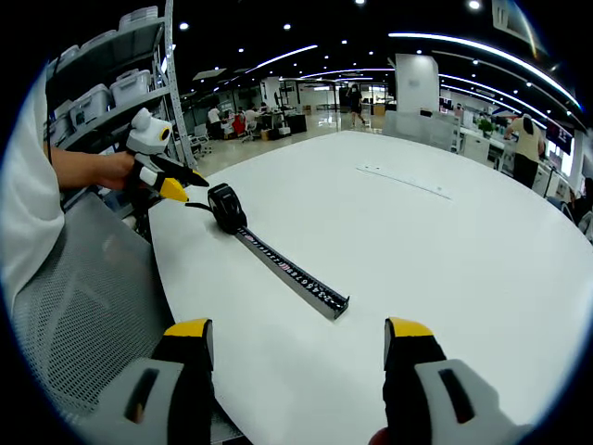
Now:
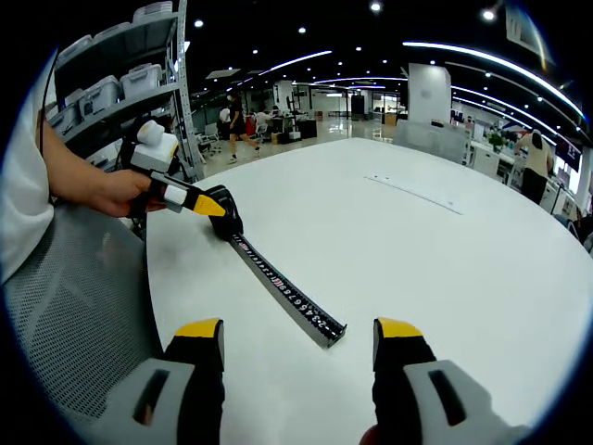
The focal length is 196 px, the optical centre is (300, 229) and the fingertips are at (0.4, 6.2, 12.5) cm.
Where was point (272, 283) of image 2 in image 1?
[280, 268]
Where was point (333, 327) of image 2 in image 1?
[338, 300]
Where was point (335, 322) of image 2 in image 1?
[340, 296]
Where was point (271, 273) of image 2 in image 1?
[278, 259]
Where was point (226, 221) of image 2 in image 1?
[231, 216]
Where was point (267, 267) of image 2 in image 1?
[273, 254]
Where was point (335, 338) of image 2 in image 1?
[341, 309]
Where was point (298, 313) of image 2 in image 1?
[306, 291]
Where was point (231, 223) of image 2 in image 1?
[235, 218]
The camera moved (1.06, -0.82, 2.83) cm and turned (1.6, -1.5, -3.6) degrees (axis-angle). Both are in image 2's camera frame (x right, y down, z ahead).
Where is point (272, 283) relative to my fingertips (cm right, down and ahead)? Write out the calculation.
Match in image 1: (280, 268)
Lens distortion: too large to triangulate
Depth ~ 23.5 cm
Right of the camera = (x - centre x) * depth / focal length = (272 - 300) * 23.5 / 196 = -3.4 cm
Down from the camera = (y - centre y) * depth / focal length = (283 - 229) * 23.5 / 196 = 6.5 cm
From the fingertips = (right, down, depth) - fingertips = (-3.4, 6.5, 23.5) - (0.4, 6.2, 12.5) = (-3.8, 0.3, 11.0) cm
Would closing now pinch that exact spot? no
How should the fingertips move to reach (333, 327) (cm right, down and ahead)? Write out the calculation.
Match in image 1: (338, 300)
Lens distortion: too large to triangulate
Depth ~ 17.8 cm
Right of the camera ~ 3.3 cm
Down from the camera ~ 9.8 cm
From the fingertips = (right, down, depth) - fingertips = (3.3, 9.8, 17.8) - (0.4, 6.2, 12.5) = (2.9, 3.6, 5.3) cm
Would closing now pinch that exact spot? no
